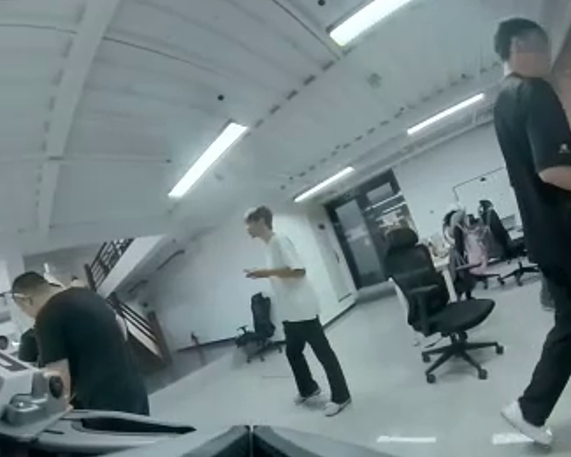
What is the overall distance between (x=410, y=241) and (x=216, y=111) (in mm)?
2187

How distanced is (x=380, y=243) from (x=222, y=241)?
3.066 meters

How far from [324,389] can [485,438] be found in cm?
154.5

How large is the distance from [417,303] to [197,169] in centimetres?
235.0

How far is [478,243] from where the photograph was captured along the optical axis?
2.526 meters

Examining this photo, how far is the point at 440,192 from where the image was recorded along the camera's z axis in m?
4.750

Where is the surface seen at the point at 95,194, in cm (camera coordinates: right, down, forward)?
(-221.3, -51.2, 277.0)

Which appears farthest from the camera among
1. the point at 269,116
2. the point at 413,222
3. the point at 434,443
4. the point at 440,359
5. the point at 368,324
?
the point at 413,222

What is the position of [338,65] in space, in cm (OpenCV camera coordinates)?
(53.8, -163.5, 259.8)

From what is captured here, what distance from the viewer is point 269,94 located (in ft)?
8.924

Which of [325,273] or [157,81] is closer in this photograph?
[157,81]

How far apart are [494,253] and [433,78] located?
2.418 meters

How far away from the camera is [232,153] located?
346.5 cm

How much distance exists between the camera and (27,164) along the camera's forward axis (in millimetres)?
1734

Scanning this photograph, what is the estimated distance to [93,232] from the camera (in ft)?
10.470

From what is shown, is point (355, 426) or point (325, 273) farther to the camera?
point (325, 273)

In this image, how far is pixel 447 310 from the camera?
1.894 metres

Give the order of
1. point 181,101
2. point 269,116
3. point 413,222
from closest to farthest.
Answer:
point 181,101
point 269,116
point 413,222

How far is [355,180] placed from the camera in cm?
540.7

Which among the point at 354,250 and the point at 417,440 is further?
the point at 354,250

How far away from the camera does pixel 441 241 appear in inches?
111.52

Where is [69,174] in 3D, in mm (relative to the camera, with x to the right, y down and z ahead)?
(-2149, -665, 2266)

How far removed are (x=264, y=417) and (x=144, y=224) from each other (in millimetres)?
3319
